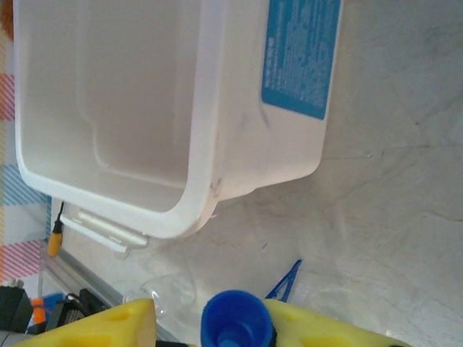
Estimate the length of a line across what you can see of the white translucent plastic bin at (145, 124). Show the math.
Real size ≈ 25.9 cm
Edge pixels: (16, 122), (325, 122)
Apparent size = 325 − 16 = 309 px
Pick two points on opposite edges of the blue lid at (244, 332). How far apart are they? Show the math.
Real size ≈ 1.5 cm
Edge pixels: (201, 332), (272, 332)
Apparent size = 272 − 201 = 71 px
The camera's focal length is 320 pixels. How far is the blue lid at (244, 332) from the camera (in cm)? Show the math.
Depth = focal length × real size ÷ apparent size = 320 × 1.5 ÷ 71 = 6.8 cm
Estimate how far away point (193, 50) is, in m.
0.358
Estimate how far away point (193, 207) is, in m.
0.134
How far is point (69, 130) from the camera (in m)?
0.304
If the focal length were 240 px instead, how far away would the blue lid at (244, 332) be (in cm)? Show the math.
Depth = focal length × real size ÷ apparent size = 240 × 1.5 ÷ 71 = 5.1 cm
